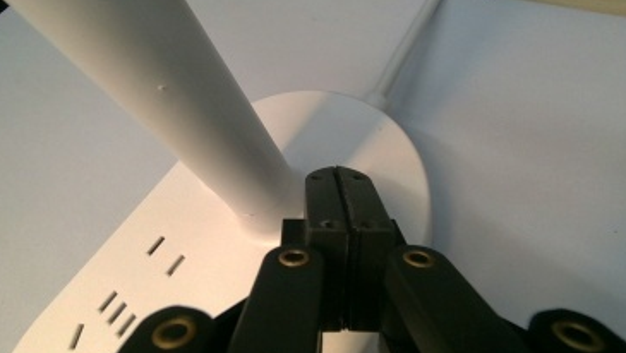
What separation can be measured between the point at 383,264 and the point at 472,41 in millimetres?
144

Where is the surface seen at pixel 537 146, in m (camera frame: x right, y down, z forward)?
(0.085, -0.011, 0.145)

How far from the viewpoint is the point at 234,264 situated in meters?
0.121

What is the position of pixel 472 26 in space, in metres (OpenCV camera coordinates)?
(0.076, -0.072, 0.180)

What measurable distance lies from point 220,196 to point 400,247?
0.045m

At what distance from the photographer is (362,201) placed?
0.274 ft

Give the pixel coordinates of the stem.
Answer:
[146,74]

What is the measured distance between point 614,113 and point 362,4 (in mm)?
130

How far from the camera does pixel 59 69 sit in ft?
0.888

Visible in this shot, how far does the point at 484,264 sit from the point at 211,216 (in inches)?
3.79

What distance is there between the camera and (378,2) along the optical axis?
20.6 cm

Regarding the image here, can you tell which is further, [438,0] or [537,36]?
[438,0]

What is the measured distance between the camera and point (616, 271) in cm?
12.0

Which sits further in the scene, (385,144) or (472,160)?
(472,160)

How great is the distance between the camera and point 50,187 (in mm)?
210

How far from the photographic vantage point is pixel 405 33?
18.9 cm

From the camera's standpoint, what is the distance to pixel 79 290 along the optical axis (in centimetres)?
13.4

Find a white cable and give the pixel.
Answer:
(412, 36)

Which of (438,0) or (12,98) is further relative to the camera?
(12,98)
